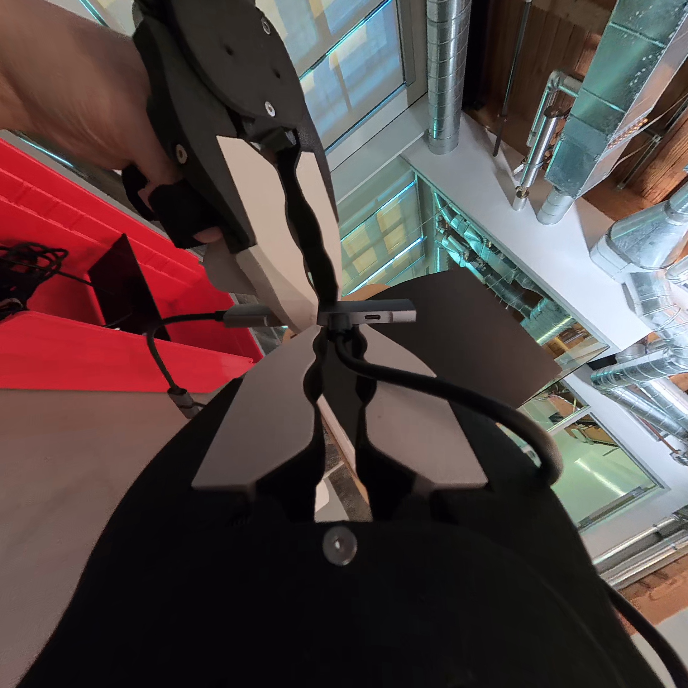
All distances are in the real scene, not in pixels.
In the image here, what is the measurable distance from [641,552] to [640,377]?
2.420 metres

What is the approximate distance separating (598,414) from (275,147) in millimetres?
4356

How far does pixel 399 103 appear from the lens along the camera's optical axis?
317.4 cm

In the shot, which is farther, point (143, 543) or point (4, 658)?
point (4, 658)

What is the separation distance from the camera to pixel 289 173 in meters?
0.146

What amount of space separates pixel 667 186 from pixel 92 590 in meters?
3.660

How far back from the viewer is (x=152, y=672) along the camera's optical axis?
0.124 feet

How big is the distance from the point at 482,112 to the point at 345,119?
1488 mm

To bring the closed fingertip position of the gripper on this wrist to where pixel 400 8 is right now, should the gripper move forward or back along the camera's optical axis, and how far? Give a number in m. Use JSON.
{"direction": "forward", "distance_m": 2.327}

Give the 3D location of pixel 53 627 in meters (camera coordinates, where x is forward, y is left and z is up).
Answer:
(0.182, 0.183, -0.179)

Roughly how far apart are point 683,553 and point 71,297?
11.385ft

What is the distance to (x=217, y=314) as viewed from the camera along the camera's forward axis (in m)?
0.166

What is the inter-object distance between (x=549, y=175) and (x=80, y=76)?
117.27 inches

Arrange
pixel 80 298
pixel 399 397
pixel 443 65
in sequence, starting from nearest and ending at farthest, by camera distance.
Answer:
pixel 399 397
pixel 80 298
pixel 443 65

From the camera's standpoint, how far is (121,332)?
23.9 centimetres

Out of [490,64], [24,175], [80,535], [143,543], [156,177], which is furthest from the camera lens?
[490,64]

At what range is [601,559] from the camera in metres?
3.335

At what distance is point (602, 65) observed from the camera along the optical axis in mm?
1519

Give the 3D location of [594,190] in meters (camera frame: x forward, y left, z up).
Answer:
(2.617, -2.270, 1.389)

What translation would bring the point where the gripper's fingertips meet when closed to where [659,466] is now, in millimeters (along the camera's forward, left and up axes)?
(2872, -3295, -1289)

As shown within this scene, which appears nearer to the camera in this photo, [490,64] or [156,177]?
[156,177]

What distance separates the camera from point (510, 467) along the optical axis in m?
0.067

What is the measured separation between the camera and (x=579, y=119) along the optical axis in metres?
1.788

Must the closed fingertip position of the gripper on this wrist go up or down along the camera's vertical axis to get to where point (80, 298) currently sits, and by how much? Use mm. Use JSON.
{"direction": "up", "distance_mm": 48}

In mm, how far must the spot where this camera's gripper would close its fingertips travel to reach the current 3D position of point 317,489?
490

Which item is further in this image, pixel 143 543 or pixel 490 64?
pixel 490 64

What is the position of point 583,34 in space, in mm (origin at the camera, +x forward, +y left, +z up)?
(2114, -1754, 2266)
